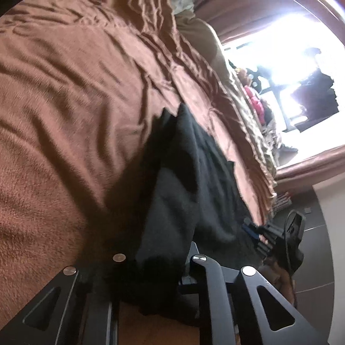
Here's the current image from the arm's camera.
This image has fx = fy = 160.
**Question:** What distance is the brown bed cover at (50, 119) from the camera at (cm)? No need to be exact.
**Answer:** 10 centimeters

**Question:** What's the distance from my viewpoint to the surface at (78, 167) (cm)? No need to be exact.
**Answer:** 12 centimeters

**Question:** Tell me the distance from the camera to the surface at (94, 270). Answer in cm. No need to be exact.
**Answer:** 7 centimeters

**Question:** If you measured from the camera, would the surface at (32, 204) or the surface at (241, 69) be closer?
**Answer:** the surface at (32, 204)

